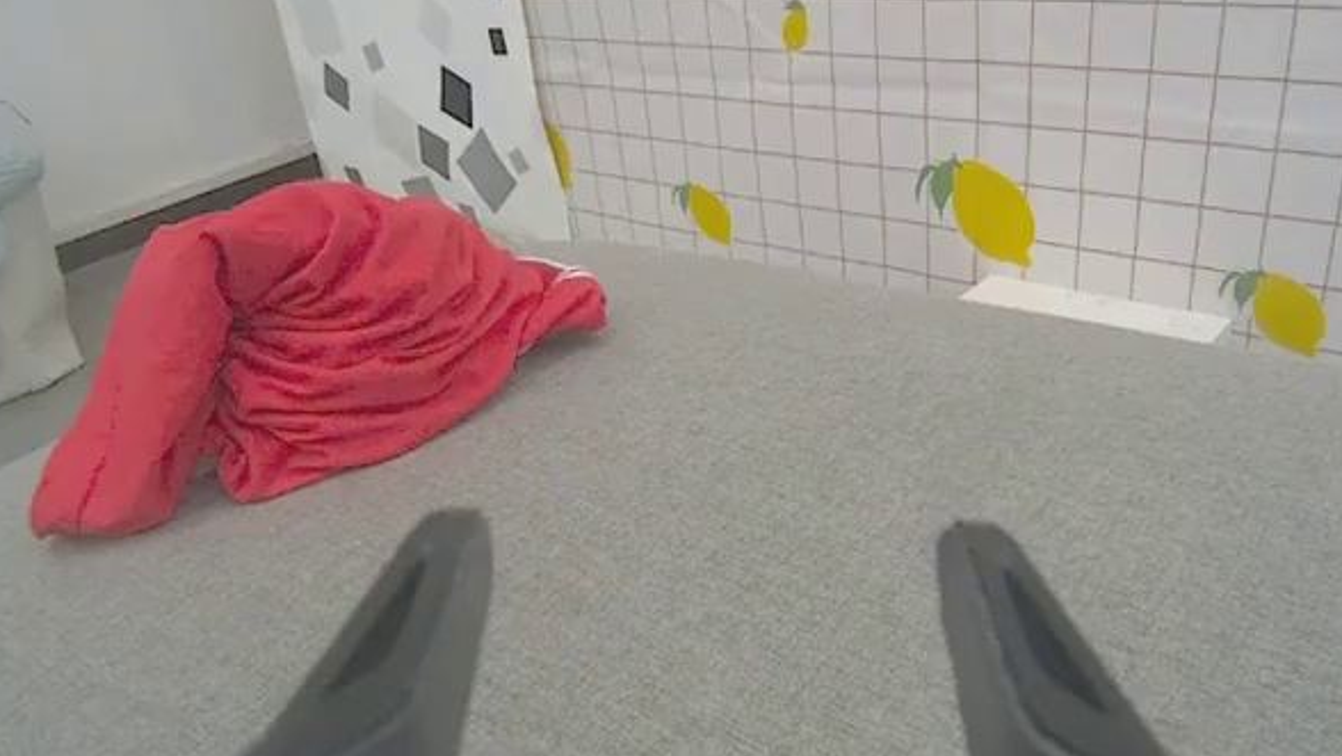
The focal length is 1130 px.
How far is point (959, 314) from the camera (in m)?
0.478
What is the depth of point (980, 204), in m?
1.015
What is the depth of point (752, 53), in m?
1.098
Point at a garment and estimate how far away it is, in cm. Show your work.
Position in the image: (332, 318)
Endpoints: (248, 201), (337, 469)
Apparent span = √((337 − 248)² + (469 − 201)²) = 282 px
True span ≈ 10.0 cm
Depth = focal length × true span / apparent span = 1130 × 10.0 / 282 = 40.1 cm
